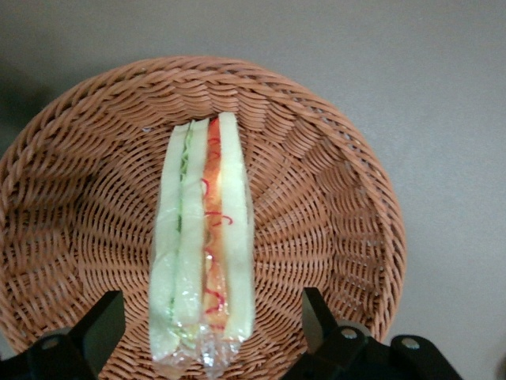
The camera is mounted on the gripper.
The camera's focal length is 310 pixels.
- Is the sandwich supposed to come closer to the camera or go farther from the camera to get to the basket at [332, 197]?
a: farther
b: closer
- a
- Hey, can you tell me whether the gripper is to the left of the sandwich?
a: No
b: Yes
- a
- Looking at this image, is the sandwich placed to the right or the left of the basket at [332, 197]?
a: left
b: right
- a
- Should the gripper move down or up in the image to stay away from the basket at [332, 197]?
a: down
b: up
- a
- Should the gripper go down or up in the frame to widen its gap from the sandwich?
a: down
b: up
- a
